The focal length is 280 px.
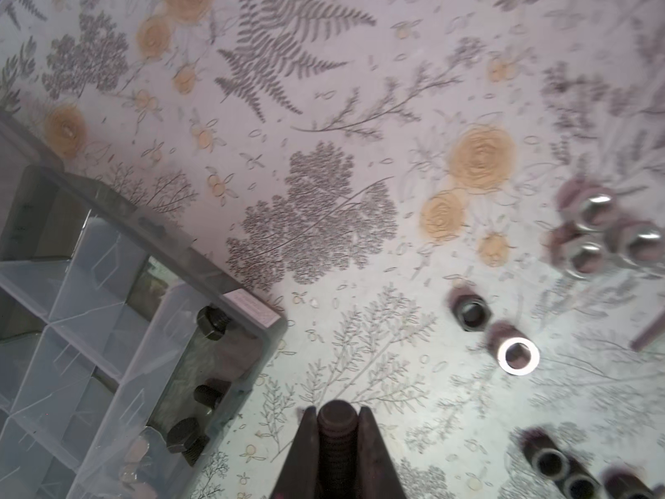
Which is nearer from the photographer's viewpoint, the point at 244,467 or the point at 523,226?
the point at 523,226

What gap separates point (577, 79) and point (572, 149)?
0.038 m

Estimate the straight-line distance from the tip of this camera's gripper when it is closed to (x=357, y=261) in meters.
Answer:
0.113

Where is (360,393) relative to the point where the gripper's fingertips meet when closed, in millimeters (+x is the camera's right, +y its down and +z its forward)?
(18, 46, 107)

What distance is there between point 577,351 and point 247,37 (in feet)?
0.969

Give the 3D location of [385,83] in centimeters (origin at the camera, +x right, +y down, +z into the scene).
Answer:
(3.5, -10.2, 18.5)

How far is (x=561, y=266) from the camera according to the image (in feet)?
0.558

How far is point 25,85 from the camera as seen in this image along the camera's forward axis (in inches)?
9.51

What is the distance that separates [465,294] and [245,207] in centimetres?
16.6

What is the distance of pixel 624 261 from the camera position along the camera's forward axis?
0.533ft

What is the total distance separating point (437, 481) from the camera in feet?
0.635

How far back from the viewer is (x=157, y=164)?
0.731 ft

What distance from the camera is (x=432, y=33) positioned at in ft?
0.583

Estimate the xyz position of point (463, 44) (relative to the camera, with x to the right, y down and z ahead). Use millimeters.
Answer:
(82, -119, 174)

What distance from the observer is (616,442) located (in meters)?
0.169

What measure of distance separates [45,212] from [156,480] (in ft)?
0.713

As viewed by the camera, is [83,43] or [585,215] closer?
[585,215]

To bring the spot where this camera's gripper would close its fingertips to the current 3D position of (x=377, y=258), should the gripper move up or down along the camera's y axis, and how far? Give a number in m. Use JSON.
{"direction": "up", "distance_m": 0.047}

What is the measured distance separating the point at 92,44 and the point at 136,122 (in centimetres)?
6.6

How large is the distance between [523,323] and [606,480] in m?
0.110

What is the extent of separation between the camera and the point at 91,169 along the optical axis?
0.235 metres

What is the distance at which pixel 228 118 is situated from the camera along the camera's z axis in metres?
0.209

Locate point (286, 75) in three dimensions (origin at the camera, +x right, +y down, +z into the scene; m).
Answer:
(-0.031, -0.112, 0.198)

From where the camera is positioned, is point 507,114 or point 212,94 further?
point 212,94

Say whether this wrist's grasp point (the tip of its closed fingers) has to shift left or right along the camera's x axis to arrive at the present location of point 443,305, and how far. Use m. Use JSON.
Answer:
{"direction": "right", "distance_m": 0.072}
